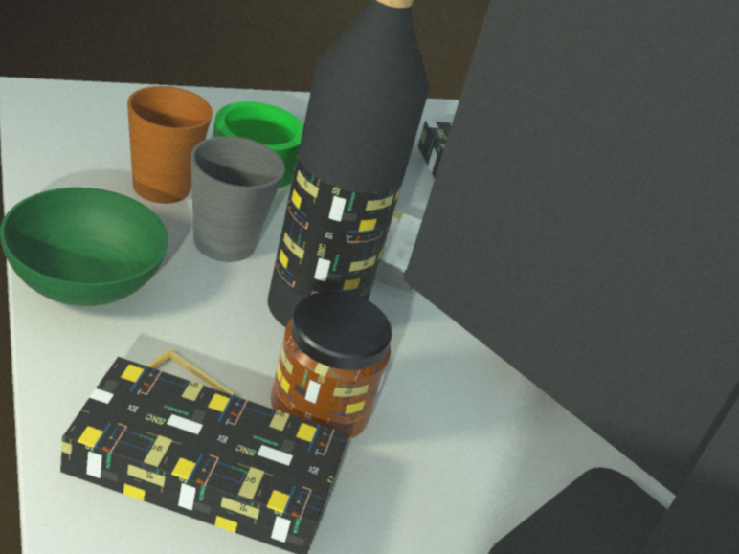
the spot at pixel (x=582, y=355) or the bowl at (x=83, y=244) farther away: the bowl at (x=83, y=244)
excess range of the cup at (x=164, y=144) relative to the jar at (x=332, y=361): 8 inches
Euclidean the bowl at (x=83, y=244)–the jar at (x=332, y=361): 12 inches
depth offset the spot at pixel (x=68, y=232) relative to the bottle at (x=351, y=156): 5 inches
